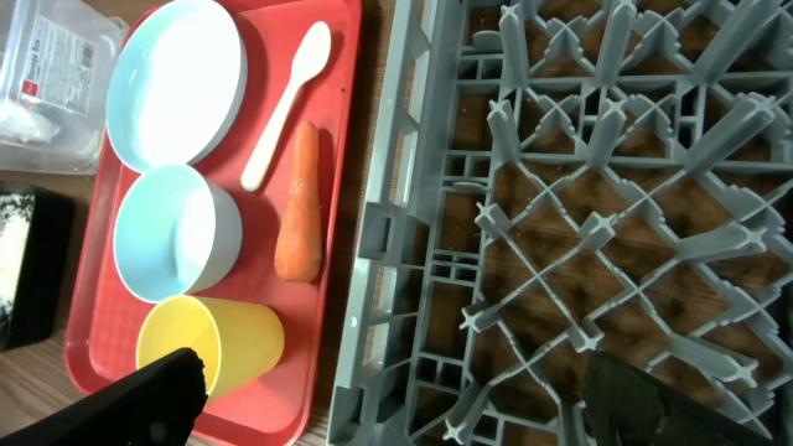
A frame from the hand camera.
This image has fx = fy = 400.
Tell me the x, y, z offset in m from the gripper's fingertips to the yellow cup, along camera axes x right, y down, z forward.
(-0.106, 0.037, 0.172)

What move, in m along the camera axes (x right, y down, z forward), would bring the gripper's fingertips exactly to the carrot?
(-0.069, -0.015, 0.204)

